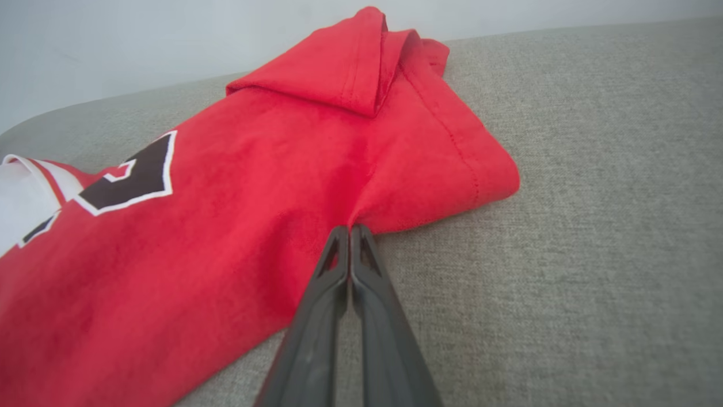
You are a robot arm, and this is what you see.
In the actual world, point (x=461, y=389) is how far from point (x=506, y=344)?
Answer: 22 millimeters
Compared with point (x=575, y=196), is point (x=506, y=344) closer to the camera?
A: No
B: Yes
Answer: B
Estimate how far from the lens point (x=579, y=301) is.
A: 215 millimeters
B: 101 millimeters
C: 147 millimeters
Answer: B
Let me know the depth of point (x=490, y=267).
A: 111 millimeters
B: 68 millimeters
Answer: A
